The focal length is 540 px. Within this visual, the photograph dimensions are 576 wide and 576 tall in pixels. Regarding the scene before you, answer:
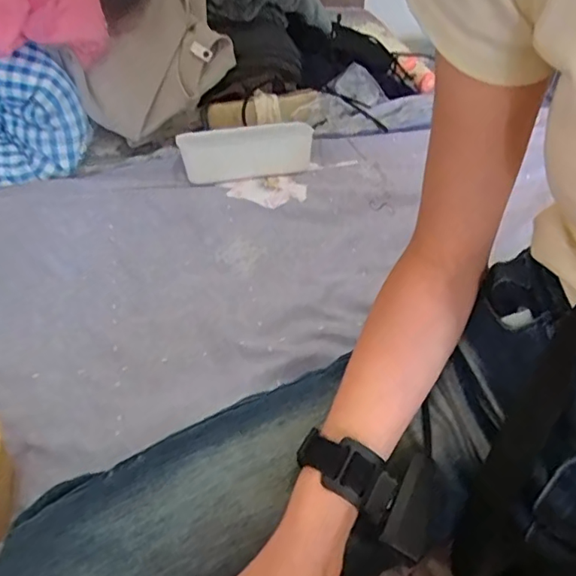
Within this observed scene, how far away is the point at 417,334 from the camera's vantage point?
15.62 inches

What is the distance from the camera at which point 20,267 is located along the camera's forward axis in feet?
2.306

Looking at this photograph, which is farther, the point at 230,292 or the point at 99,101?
the point at 99,101

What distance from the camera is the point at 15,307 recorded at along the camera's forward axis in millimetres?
665

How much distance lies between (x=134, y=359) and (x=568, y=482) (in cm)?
44.2

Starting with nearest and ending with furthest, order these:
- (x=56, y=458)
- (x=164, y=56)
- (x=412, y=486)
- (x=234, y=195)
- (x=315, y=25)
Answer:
(x=412, y=486) < (x=56, y=458) < (x=234, y=195) < (x=164, y=56) < (x=315, y=25)

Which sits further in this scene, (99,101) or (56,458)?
(99,101)

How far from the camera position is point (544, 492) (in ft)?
1.143

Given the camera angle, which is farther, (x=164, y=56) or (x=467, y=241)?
(x=164, y=56)

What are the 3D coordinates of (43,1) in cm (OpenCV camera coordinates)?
(-35.8, -42.0, 79.2)

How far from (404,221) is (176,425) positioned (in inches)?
17.60

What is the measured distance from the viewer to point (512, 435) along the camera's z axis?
0.373 meters

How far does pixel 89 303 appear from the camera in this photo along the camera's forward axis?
675mm

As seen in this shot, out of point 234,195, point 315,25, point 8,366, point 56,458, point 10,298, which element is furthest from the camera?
point 315,25

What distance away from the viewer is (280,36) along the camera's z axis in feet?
3.252

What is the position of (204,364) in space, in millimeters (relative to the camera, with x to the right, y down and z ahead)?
(-92, 85, 600)

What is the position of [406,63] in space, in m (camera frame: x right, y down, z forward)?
(0.262, -0.497, 1.199)

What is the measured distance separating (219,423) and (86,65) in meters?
0.729

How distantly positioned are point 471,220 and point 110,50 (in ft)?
2.412

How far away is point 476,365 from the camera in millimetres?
410

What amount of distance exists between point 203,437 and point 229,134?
0.588 meters

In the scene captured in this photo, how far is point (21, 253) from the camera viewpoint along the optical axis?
0.719 metres

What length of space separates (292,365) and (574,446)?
30.7 cm
